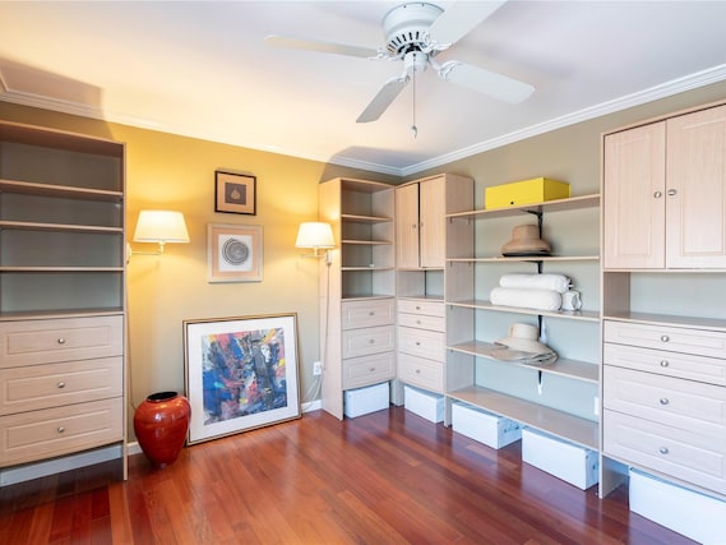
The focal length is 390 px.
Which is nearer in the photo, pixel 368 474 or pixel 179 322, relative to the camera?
pixel 368 474

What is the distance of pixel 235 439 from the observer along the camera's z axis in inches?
124

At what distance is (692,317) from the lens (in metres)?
2.21

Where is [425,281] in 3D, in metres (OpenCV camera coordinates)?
(0.65, 0.09, 4.01)

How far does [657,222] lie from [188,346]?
3222 mm

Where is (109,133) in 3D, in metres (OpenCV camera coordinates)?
(-1.78, -0.98, 2.83)

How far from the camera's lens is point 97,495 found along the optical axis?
2.42m

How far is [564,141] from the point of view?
2842mm

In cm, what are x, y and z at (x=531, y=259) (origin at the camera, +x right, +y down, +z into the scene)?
(118, -9, 270)

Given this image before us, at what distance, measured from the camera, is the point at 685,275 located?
2.24 meters

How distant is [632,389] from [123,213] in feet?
10.6

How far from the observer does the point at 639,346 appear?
2.10m

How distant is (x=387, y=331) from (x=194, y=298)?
1.72 metres

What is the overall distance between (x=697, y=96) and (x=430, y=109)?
61.2 inches

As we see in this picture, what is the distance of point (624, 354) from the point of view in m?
2.17

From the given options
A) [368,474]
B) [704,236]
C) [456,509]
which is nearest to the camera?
[704,236]

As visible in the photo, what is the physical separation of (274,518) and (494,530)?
1.18 metres

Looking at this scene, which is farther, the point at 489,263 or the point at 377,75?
the point at 489,263

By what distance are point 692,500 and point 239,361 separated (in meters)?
3.03

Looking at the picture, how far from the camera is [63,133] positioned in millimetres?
2378

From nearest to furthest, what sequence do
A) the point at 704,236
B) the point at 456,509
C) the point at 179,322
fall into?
the point at 704,236 → the point at 456,509 → the point at 179,322

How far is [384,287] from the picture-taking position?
13.0 ft

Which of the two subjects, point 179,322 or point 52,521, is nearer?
point 52,521
